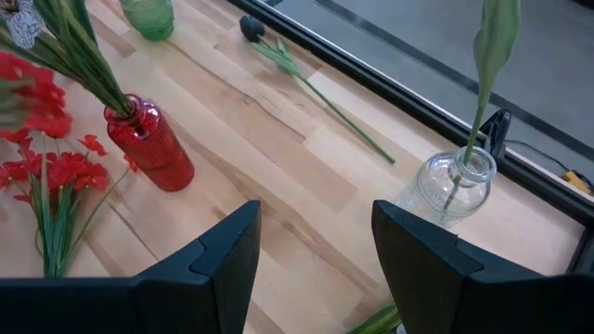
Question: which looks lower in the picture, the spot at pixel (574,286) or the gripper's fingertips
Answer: The spot at pixel (574,286).

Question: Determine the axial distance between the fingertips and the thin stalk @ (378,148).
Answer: About 281 millimeters.

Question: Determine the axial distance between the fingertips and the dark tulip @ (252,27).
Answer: About 418 millimeters.

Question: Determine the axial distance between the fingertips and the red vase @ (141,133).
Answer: About 177 millimeters.

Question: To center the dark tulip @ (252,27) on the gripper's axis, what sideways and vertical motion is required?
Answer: 77 millimeters left, 91 millimeters up.

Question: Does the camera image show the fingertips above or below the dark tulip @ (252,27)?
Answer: Below.

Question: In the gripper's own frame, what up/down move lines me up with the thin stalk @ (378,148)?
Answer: 64 millimeters down.

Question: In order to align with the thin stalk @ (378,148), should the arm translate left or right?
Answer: Right.

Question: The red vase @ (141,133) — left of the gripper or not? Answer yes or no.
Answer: Yes.

